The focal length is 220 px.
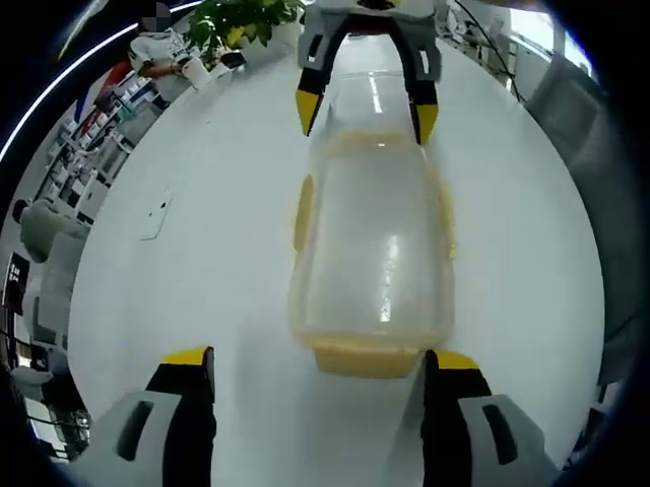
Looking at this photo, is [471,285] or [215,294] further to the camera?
[215,294]

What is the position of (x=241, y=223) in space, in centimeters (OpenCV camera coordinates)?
(-7.4, -2.7, 19.2)

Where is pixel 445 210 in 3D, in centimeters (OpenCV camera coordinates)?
(9.7, -3.2, 14.5)

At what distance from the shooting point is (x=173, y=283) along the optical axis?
189 millimetres

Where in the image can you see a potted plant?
[244,20]

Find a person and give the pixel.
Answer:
[163,51]

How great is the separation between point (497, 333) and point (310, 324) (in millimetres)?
135

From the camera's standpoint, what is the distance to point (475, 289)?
0.390 ft

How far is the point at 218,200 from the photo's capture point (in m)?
0.21

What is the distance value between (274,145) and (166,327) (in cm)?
23.6

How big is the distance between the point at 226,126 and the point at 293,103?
121 mm

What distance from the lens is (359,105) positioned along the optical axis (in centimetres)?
22.5

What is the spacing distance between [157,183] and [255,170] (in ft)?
0.80

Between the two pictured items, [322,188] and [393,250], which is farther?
[322,188]

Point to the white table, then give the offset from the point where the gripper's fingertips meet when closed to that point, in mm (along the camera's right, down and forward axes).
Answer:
[203, 284], offset (-106, -20, 53)

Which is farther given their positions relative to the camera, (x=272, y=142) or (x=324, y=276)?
(x=272, y=142)

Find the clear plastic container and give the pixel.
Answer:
[371, 244]

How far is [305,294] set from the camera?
0.15 metres

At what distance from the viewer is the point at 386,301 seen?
0.13 metres

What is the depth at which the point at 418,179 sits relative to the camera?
0.532ft

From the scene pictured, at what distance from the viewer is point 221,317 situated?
16.0cm
